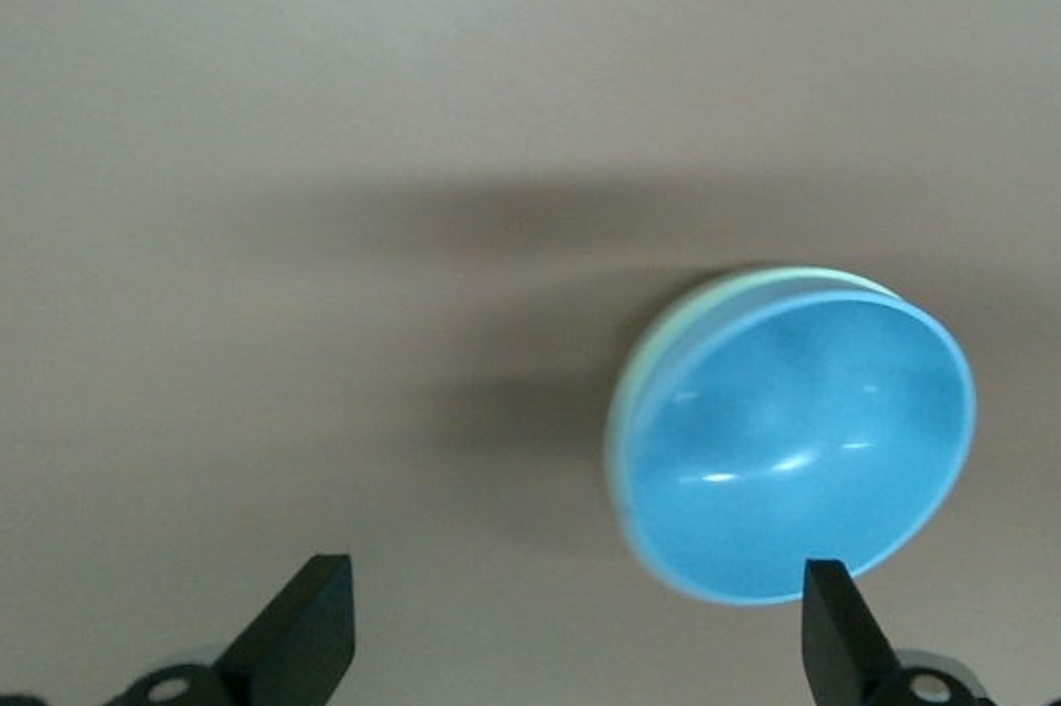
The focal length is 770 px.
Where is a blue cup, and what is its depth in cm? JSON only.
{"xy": [791, 424], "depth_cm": 33.4}
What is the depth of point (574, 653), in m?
0.360
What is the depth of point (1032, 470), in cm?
38.0
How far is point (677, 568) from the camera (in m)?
0.291
